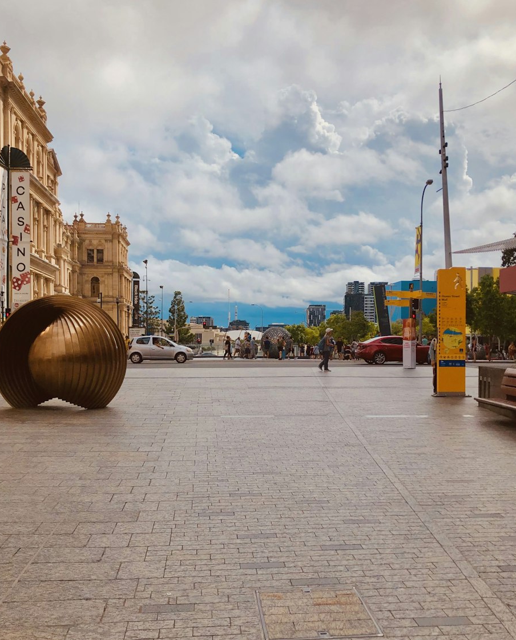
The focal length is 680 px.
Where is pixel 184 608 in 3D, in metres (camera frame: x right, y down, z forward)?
(-0.38, 1.49, 3.50)

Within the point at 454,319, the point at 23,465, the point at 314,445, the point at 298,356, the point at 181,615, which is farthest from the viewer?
the point at 298,356

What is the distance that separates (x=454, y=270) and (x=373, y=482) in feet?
31.8

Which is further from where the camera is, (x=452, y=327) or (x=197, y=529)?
(x=452, y=327)

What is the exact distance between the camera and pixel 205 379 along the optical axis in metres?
21.2

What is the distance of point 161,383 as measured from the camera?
19760mm

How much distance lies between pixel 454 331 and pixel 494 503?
9.94 m

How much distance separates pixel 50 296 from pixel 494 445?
8.33 m

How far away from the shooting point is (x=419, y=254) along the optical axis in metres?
33.4

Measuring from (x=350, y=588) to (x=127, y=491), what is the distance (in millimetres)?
2820

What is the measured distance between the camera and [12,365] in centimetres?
1258

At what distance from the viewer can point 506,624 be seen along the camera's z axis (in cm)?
331

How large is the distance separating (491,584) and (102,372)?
9.38m

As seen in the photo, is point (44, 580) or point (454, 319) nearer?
point (44, 580)

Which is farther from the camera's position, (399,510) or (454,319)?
(454,319)

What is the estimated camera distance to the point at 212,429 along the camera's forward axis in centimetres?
998

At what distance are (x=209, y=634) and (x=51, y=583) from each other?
1127 millimetres

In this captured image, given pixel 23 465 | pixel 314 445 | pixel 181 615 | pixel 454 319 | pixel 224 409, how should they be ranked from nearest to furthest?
pixel 181 615 < pixel 23 465 < pixel 314 445 < pixel 224 409 < pixel 454 319

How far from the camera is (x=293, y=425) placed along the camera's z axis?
10422 mm

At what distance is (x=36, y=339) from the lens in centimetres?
1254

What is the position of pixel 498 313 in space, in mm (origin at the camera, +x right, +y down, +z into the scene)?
(22536, -606, 63776)

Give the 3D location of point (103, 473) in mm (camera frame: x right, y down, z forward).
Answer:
(-1550, 1534, 6793)

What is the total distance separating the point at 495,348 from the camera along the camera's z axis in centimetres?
7389
